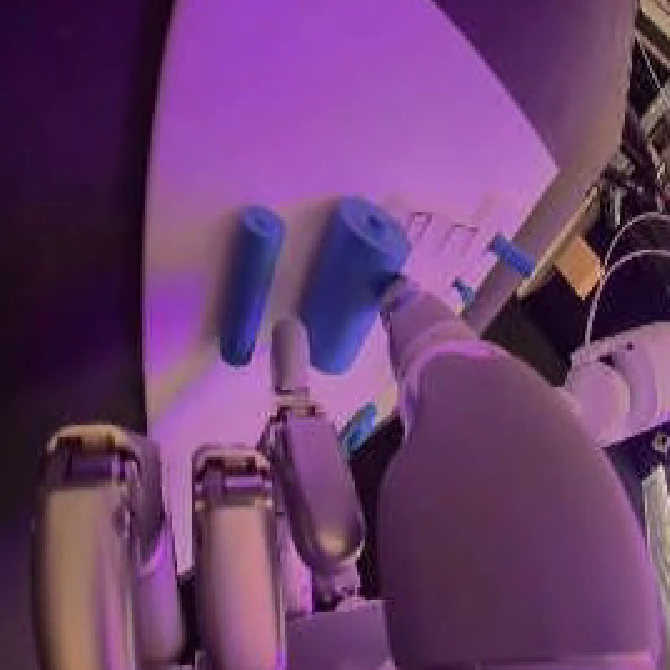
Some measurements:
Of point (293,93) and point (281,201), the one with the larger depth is point (281,201).
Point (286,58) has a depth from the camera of 8.2 cm.
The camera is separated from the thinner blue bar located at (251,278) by 10.5 cm.
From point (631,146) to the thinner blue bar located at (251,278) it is 85.0 cm.
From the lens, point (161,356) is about 11.7 cm away.
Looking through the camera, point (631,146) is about 52.7 cm away.
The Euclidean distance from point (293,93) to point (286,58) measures 1.0 cm.
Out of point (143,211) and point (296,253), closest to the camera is point (143,211).
